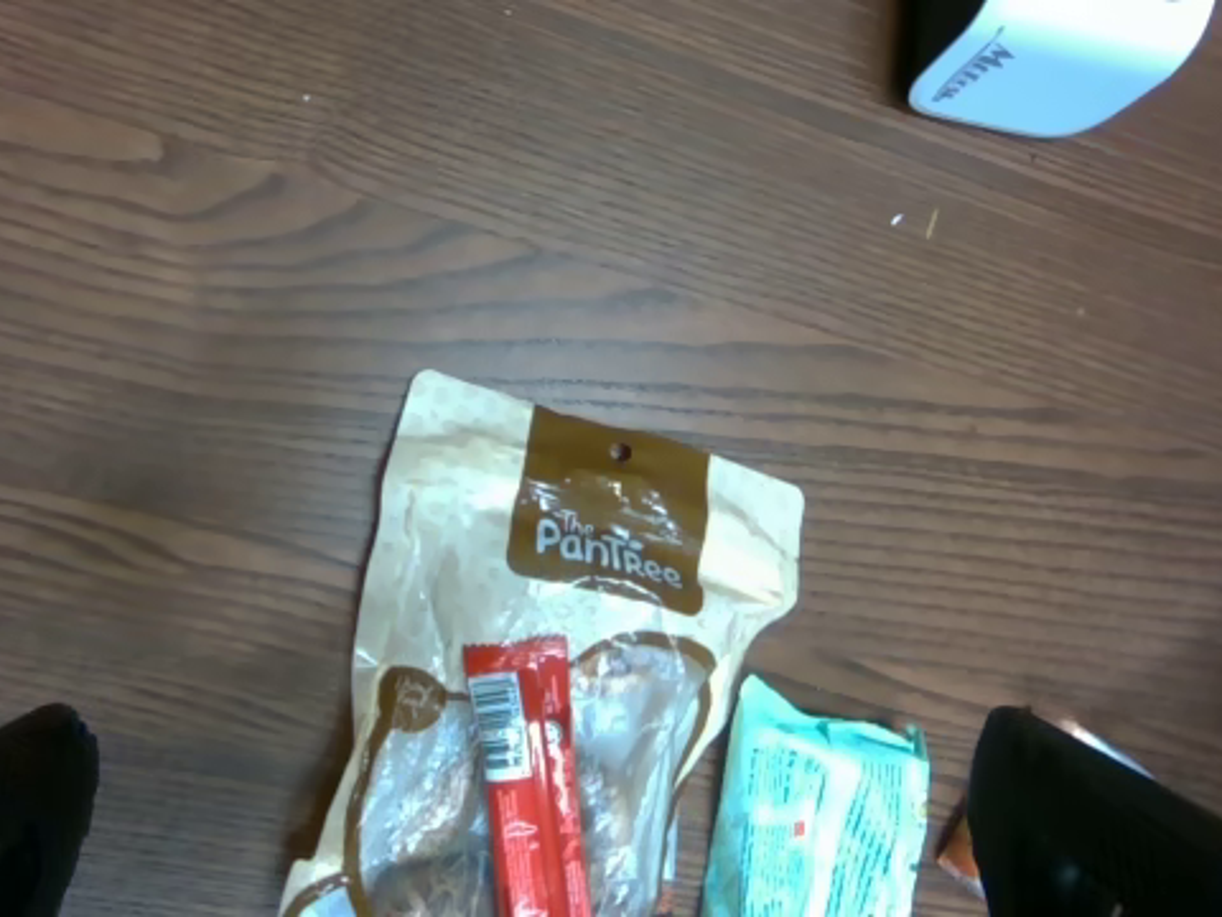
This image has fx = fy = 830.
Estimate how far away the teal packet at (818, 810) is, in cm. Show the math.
Real size: about 7.5 cm
Edge pixels: (718, 793), (926, 830)
Apparent size = sqrt((926 - 718)^2 + (830 - 793)^2) = 211 px
Distance = focal length * real size / apparent size = 830 * 7.5 / 211 = 29.5 cm
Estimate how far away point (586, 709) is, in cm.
27.1
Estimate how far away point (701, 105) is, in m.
0.315
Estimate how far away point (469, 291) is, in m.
0.292
